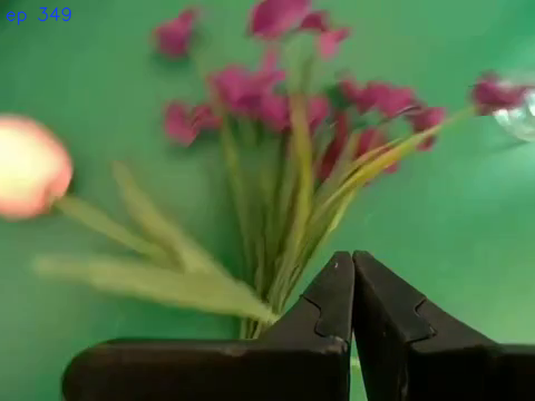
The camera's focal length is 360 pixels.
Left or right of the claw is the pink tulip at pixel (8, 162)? left
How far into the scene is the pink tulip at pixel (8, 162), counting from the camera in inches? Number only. 6.4
